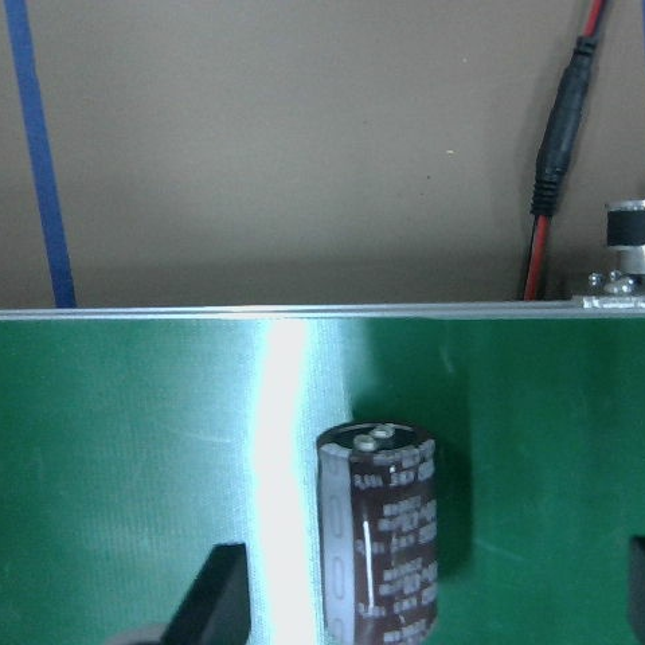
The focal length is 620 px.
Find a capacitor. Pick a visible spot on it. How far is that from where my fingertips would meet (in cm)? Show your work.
Where the fingertips would meet: at (434, 551), depth ≈ 16.0 cm
Capacitor: at (376, 466), depth ≈ 15.0 cm
Ahead = object depth − fingertip depth = 15.0 − 16.0 = -1.0 cm
Right of the fingertips ≈ -1.5 cm
Down from the fingertips ≈ -2.4 cm
Total distance = √(ahead² + right² + down²) = √((-1.0)² + (-1.5)² + (-2.4)²) = 3.0 cm
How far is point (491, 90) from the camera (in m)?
0.22
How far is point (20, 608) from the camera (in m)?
0.21
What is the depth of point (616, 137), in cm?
21.4
